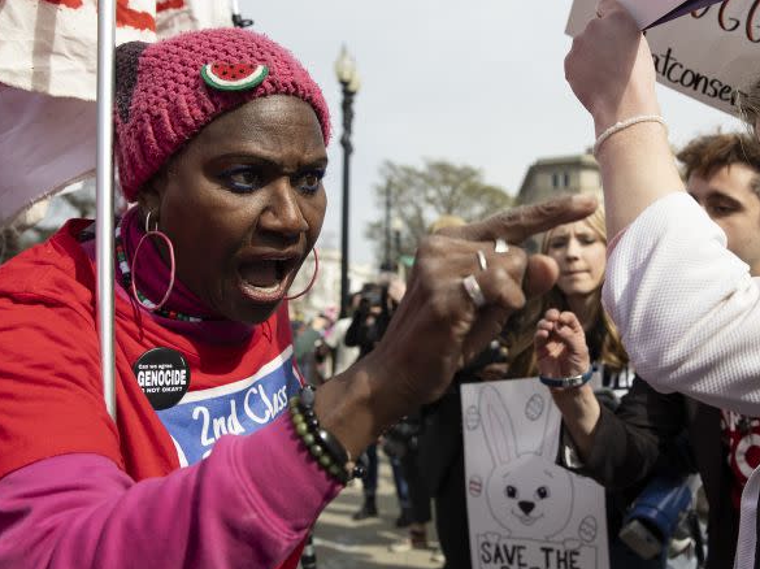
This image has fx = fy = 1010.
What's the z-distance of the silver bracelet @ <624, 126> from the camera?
75.3 cm
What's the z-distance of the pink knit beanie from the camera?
85.7 cm
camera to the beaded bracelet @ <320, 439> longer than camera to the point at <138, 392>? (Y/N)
N
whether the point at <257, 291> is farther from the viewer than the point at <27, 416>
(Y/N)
Y
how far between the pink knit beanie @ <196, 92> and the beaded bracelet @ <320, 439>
38.2 cm
